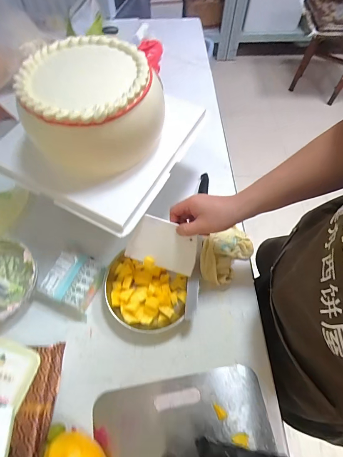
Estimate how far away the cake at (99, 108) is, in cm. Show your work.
Opposite edges: (17, 108), (165, 108)
True size: about 27.6 cm
Apparent size = 165 - 17 = 148 px
Focal length: about 270 px
Depth = focal length * true size / apparent size = 270 * 27.6 / 148 = 50.4 cm
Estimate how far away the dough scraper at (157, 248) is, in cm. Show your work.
Opposite edges: (131, 234), (196, 256)
True size: about 13.1 cm
Apparent size = sqrt((196 - 131)^2 + (256 - 234)^2) = 69 px
Depth = focal length * true size / apparent size = 270 * 13.1 / 69 = 51.3 cm
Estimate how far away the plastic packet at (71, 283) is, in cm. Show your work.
Opposite edges: (86, 255), (61, 303)
True size: about 11.2 cm
Apparent size = sqrt((86 - 61)^2 + (303 - 255)^2) = 54 px
Depth = focal length * true size / apparent size = 270 * 11.2 / 54 = 56.0 cm
